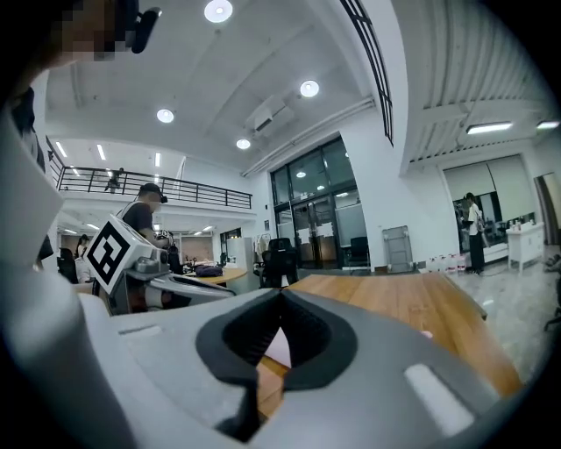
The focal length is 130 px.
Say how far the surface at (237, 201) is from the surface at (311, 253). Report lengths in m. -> Around 3.93 meters.
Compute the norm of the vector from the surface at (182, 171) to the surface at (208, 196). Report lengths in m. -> Around 1.46 meters.
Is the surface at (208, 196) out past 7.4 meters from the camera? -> No.
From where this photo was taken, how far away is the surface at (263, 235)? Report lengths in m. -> Around 5.81 meters.
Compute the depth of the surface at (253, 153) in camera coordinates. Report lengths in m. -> Around 5.92 meters.
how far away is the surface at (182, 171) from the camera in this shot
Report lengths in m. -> Around 4.24 meters.
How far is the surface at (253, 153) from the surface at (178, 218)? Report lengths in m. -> Around 4.47 meters.
